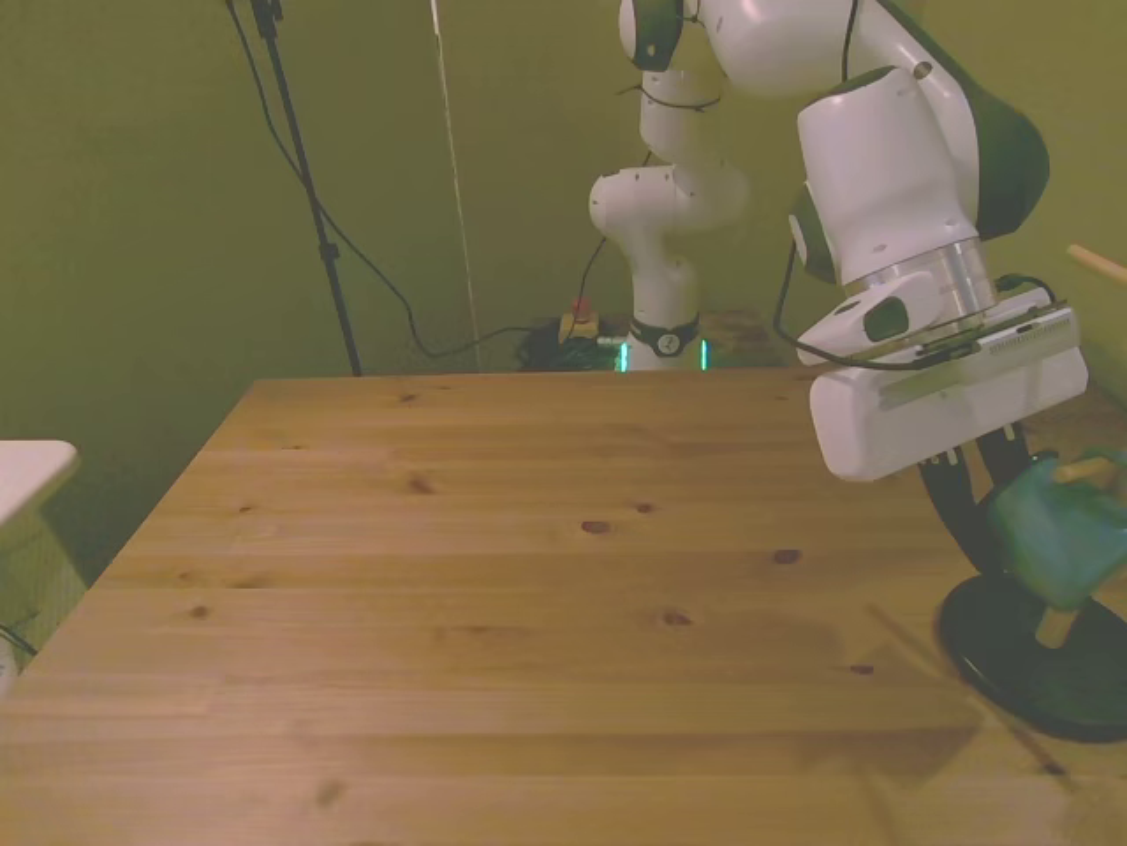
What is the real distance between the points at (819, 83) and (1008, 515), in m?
0.410
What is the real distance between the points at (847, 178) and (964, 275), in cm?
9.4
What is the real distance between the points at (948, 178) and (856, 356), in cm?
12.7
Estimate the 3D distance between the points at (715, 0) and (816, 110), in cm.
26.4
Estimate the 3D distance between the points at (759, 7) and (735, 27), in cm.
2.5
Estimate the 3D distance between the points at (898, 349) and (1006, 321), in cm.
9.5
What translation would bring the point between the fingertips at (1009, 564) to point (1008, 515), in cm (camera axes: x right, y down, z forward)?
0.5, -3.2, 0.9
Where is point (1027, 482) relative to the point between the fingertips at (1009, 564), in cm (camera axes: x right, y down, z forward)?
0.9, -5.6, -0.5
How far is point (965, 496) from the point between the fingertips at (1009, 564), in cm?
6.4
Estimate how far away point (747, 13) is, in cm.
61.5
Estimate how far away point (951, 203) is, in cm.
43.4
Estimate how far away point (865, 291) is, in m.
0.454
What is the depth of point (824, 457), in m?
0.457
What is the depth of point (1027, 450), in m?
0.464
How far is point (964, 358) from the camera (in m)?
0.455
